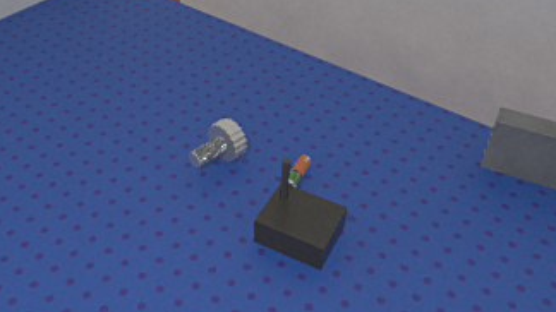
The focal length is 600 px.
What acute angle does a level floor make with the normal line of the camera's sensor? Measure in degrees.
42
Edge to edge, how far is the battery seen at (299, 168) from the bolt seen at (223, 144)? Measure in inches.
2.2
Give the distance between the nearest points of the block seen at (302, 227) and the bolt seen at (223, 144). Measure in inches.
2.8
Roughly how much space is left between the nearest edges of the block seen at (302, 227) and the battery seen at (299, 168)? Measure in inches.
0.8
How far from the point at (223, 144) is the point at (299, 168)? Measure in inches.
3.5
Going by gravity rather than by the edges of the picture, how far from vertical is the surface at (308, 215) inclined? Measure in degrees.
90
